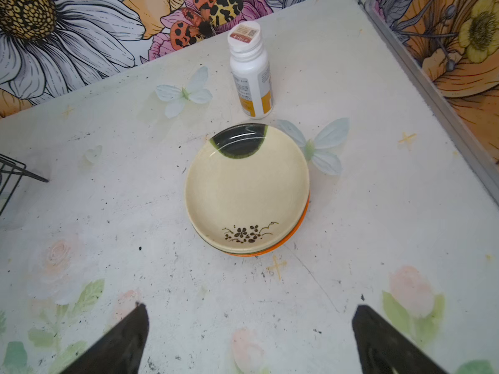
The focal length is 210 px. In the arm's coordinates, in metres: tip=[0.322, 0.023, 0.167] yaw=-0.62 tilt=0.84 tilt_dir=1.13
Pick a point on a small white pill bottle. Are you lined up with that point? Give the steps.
Small white pill bottle: at (251, 74)
Spot straight below the gripper: (276, 295)
Error right in the picture: about -0.012 m
Error up in the picture: about 0.234 m
Picture right, in the arm's axes = (cos(yaw), sin(yaw)) = (cos(-0.62), sin(-0.62)) = (0.814, -0.581)
Picture up, in the arm's axes = (-sin(yaw), cos(yaw)) = (0.581, 0.814)
Move = error right * picture right + error up * picture up = -0.012 * (0.814, -0.581) + 0.234 * (0.581, 0.814) = (0.126, 0.197) m
Goal = tip + move = (0.322, 0.023) + (0.126, 0.197) = (0.448, 0.220) m
Distance to move = sqrt(0.126^2 + 0.197^2) = 0.234 m
Lined up (within 0.02 m)? 0.234 >= 0.02, so no
